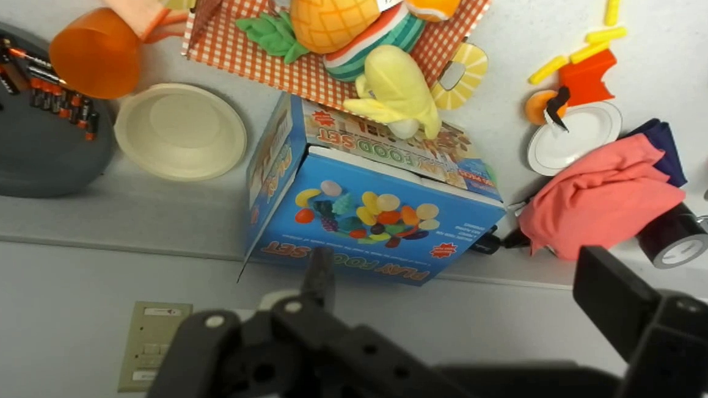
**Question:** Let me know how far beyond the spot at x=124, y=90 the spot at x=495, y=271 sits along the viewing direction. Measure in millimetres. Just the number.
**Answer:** 387

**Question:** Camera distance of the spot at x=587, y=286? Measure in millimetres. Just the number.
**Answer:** 149

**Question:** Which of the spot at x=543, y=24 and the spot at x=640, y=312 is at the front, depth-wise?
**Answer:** spot at x=640, y=312

